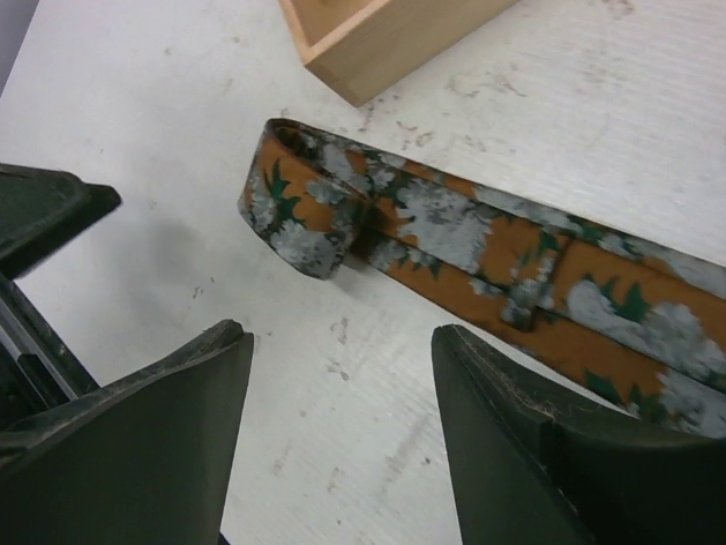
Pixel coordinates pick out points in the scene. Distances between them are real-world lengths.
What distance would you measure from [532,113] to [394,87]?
0.079 m

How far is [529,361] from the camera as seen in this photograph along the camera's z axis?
226 millimetres

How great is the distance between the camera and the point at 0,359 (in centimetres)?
42.2

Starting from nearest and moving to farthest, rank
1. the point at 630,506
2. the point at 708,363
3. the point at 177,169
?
the point at 630,506 → the point at 708,363 → the point at 177,169

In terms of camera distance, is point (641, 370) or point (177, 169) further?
point (177, 169)

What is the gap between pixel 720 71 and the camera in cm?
20.6

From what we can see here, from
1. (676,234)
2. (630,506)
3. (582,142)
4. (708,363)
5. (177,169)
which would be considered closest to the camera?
(630,506)

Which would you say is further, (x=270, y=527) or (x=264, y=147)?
(x=270, y=527)

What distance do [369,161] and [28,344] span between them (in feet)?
1.146

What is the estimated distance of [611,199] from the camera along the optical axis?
0.220 meters

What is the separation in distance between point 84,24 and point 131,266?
243mm

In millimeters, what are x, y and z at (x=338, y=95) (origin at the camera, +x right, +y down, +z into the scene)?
(-15, -105, 296)

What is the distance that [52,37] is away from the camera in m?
0.464

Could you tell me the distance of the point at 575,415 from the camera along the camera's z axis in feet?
0.260

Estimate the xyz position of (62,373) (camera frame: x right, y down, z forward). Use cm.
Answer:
(-23.7, 7.9, 38.6)

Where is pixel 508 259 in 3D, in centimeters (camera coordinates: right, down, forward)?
(6.4, -0.6, 22.3)

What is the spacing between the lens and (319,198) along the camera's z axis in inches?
9.10

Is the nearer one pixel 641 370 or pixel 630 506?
pixel 630 506

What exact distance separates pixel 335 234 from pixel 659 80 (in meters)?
0.156

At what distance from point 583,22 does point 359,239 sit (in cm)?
14.9

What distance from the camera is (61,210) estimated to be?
0.198m

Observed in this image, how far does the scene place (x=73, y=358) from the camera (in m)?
0.389

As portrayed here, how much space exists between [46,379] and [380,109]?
1.115 feet
